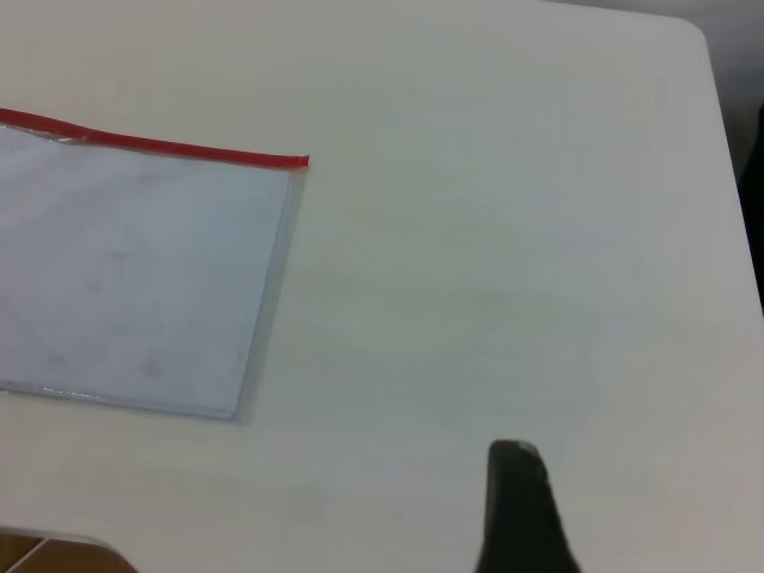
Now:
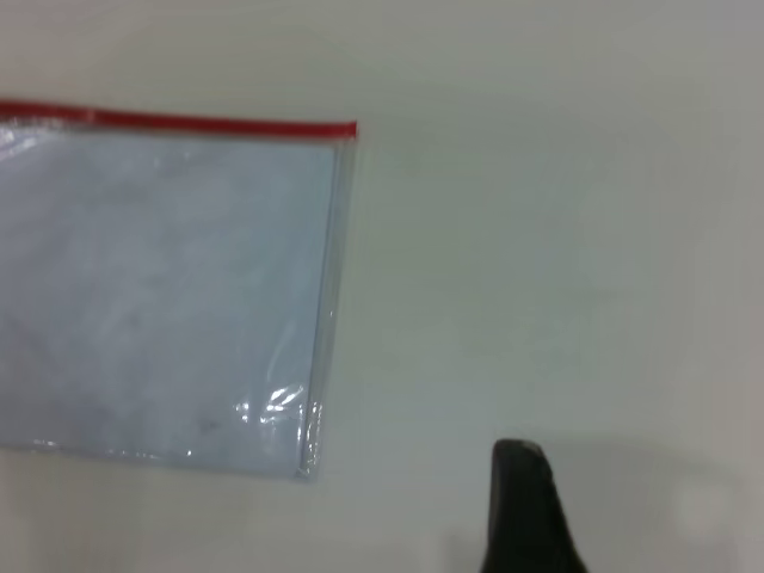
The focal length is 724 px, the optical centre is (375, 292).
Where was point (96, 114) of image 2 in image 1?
[91, 132]
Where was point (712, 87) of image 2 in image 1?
[579, 165]
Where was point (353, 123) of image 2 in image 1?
[306, 157]
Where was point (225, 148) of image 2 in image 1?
[197, 167]
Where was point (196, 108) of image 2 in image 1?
[177, 138]
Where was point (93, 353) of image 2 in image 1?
[53, 308]
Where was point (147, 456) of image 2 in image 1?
[89, 395]
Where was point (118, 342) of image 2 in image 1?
[78, 300]
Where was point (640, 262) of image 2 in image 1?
[528, 273]
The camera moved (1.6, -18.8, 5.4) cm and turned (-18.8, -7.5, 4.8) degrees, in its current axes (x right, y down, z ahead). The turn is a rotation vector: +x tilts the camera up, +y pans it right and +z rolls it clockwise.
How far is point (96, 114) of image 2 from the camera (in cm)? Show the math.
Same point in image 1: (91, 132)
Lens distortion: small
Without the rotation = (91, 132) rotated by (18.8, 7.5, -4.8) degrees = (143, -108)
Parallax in y = -108 − 114 = -222 px
Pixels from centre = -108 − 292 = -400 px
Depth = (focal length × move down − pixels from centre × move ahead) ÷ parallax = (724 × (-18.8) − (-400) × 5.4) ÷ (-222) = (-13611.2 − (-2160)) ÷ (-222) = -11451.2 ÷ (-222) = 51.6 cm
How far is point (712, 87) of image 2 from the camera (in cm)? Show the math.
Same point in image 1: (579, 165)
Lens distortion: small
Without the rotation = (579, 165) rotated by (18.8, 7.5, -4.8) degrees = (697, -145)
Parallax in y = -145 − 87 = -232 px
Pixels from centre = -145 − 292 = -437 px
Depth = (focal length × move down − pixels from centre × move ahead) ÷ parallax = (724 × (-18.8) − (-437) × 5.4) ÷ (-232) = (-13611.2 − (-2359.8)) ÷ (-232) = -11251.4 ÷ (-232) = 48.5 cm
